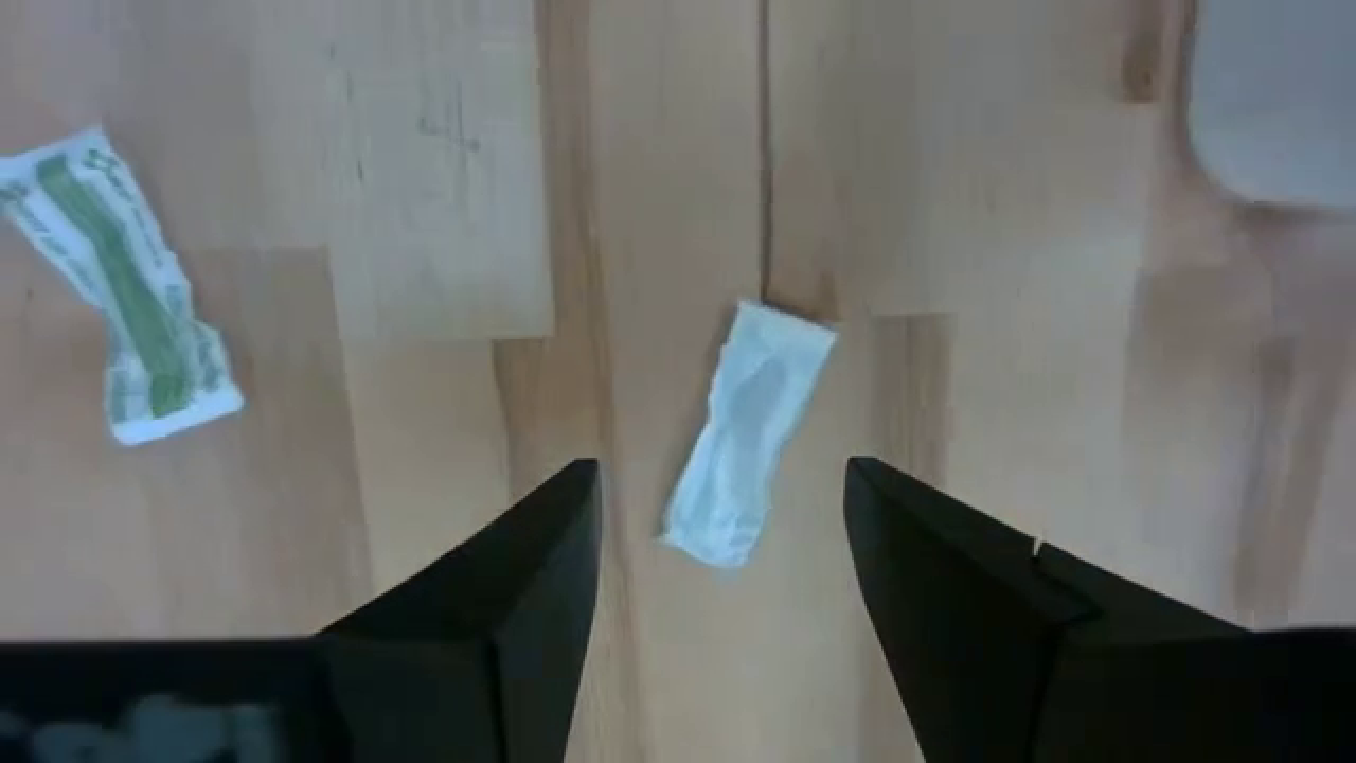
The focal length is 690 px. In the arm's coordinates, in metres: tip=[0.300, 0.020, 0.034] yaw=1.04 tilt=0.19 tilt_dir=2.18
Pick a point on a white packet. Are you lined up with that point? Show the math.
White packet: at (746, 431)
Going straight down, the gripper lands at: (708, 428)
Offset right in the image ≈ 0.009 m
Offset up in the image ≈ -0.001 m
Image right, in the arm's axes = (cos(yaw), sin(yaw)) = (cos(1.04), sin(1.04)) = (0.506, 0.862)
Image up, in the arm's axes = (-sin(yaw), cos(yaw)) = (-0.862, 0.506)
Move = offset right · image right + offset up · image up = 0.009 · (0.506, 0.862) + (-0.001) · (-0.862, 0.506) = (0.005, 0.007) m
New position = tip + move = (0.300, 0.020) + (0.005, 0.007) = (0.305, 0.027) m
Length of the move = √(0.005² + 0.007²) = 0.009 m
Lined up (within 0.02 m)? 0.009 < 0.02, so yes
